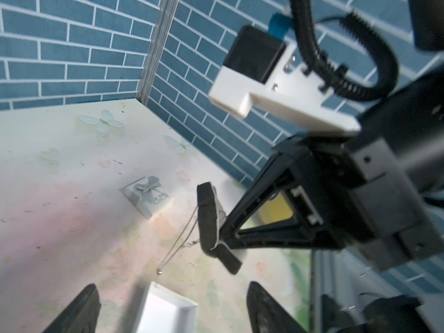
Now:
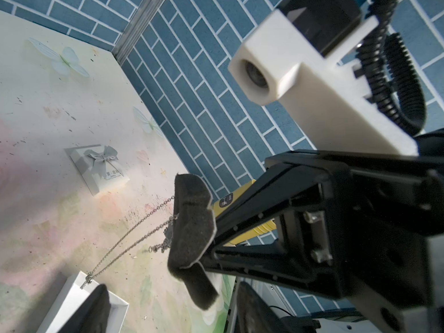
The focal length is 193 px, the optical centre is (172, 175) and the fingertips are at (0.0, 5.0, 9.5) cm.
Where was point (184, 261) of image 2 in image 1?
[212, 242]
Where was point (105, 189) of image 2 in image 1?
[156, 212]
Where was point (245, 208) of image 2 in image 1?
[247, 197]
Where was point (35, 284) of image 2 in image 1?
[121, 297]
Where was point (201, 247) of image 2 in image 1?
[214, 232]
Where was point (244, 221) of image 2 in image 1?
[248, 206]
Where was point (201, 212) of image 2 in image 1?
[209, 209]
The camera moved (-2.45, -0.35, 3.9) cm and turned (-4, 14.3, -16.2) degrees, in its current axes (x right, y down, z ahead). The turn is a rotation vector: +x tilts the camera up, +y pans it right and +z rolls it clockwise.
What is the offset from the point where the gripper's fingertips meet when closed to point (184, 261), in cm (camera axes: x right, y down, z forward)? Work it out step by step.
Same point in image 1: (212, 242)
Lens distortion: small
Corrected for the turn = (212, 242) rotated by (4, -14.3, 16.2) degrees = (146, 228)
Parallax in x = 146 - 184 = -38 px
Pixels from centre = 146 - 172 = -26 px
Depth = (focal length * move right - pixels from centre * move ahead) / parallax = (193 * (-2.45) - (-26) * 3.9) / (-38) = (-472.85 - (-101.4)) / (-38) = -371.45 / (-38) = 9.8 cm
Right of the camera: about 0.6 cm
Down from the camera: about 4.1 cm
From the fingertips = (right, down, depth) - fingertips = (0.6, 4.1, 9.8) - (0.0, 5.0, 9.5) = (0.6, -0.9, 0.3) cm
Between the fingers? maybe
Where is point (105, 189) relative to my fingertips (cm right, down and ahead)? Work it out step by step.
Same point in image 1: (156, 212)
Lens distortion: small
Corrected for the turn = (156, 212) rotated by (4, -14.3, 16.2) degrees = (98, 187)
Parallax in x = 98 - 105 = -7 px, too small to triangulate
Estimated depth: about 31.2 cm
Right of the camera: about -10.8 cm
Down from the camera: about 2.1 cm
From the fingertips = (right, down, depth) - fingertips = (-10.8, 2.1, 31.2) - (0.0, 5.0, 9.5) = (-10.8, -2.9, 21.7) cm
Between the fingers? no
